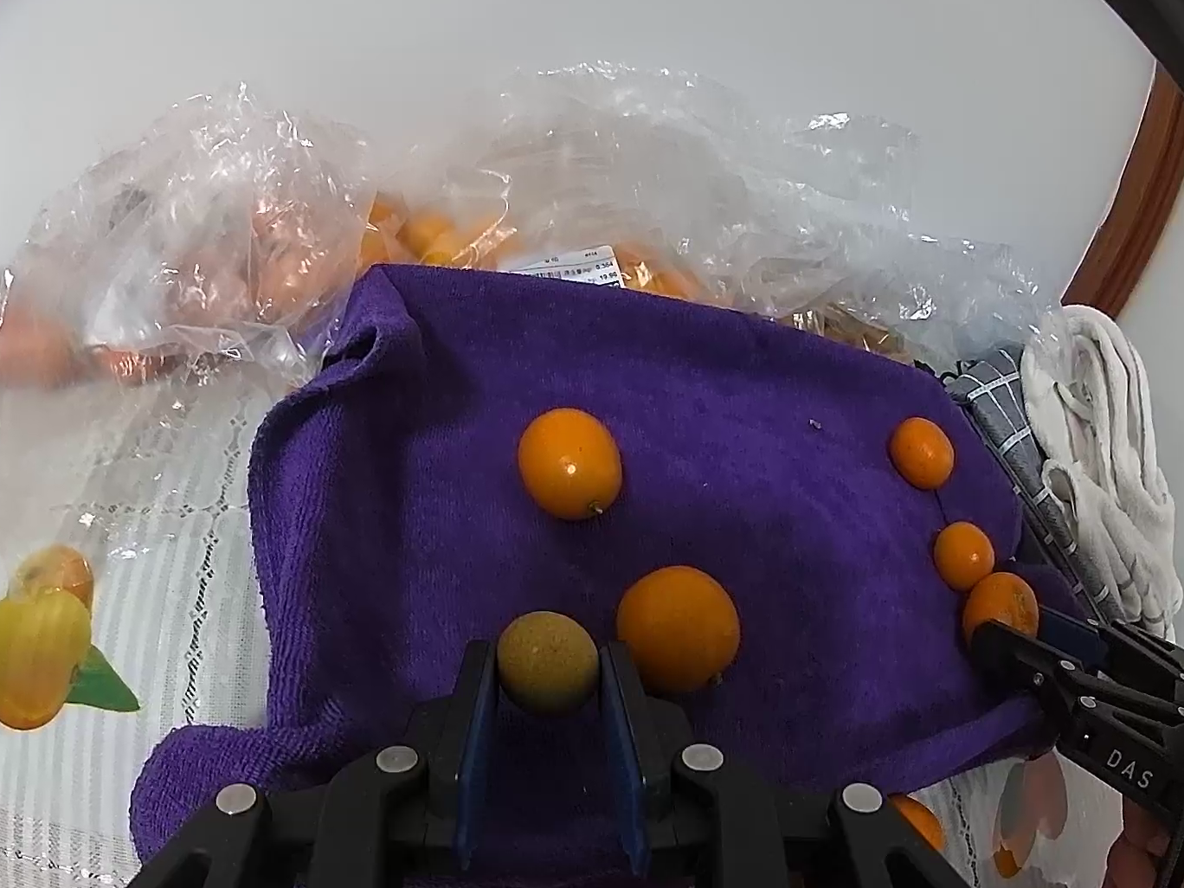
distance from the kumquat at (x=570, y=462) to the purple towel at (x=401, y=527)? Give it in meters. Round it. 0.05 meters.
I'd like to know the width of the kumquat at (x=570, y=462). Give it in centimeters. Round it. 3 centimeters.
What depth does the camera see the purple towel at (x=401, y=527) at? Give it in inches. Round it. 6 inches.
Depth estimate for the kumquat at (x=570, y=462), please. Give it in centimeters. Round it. 16 centimeters.
